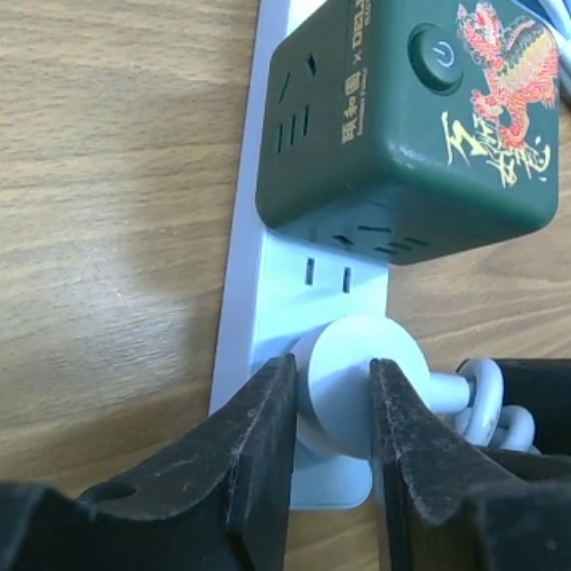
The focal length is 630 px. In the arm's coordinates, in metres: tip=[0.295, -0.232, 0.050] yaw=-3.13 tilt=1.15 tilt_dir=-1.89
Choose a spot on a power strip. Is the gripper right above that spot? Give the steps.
Power strip: at (286, 286)
Where the gripper would land: (332, 371)
Gap right in the image ≈ 0.001 m
Gap up in the image ≈ 0.024 m
Image right, in the arm's axes = (cos(yaw), sin(yaw)) = (cos(-3.13), sin(-3.13)) = (-1.000, -0.012)
Image up, in the arm's axes = (-sin(yaw), cos(yaw)) = (0.012, -1.000)
Move = gap right * image right + gap up * image up = 0.001 * (-1.000, -0.012) + 0.024 * (0.012, -1.000) = (-0.001, -0.024) m
Target = tip + move = (0.295, -0.232) + (-0.001, -0.024) = (0.294, -0.256) m
Distance to move = sqrt((-0.001)^2 + (-0.024)^2) = 0.024 m
Lined up (within 0.02 m)? 0.024 >= 0.02, so no
